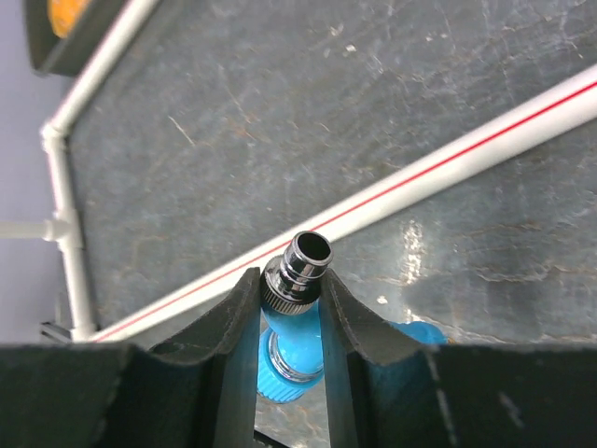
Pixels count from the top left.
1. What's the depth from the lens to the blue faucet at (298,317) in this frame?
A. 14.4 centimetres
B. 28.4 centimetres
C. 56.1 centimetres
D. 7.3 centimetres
A.
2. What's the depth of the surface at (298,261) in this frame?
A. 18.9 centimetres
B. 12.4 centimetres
B.
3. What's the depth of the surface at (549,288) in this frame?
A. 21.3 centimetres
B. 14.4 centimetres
A.
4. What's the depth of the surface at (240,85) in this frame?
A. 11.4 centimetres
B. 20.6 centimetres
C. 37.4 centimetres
C.
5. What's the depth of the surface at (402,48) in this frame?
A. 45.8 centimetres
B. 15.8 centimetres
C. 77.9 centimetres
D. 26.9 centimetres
D.
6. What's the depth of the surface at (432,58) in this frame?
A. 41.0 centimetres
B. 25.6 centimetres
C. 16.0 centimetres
B.
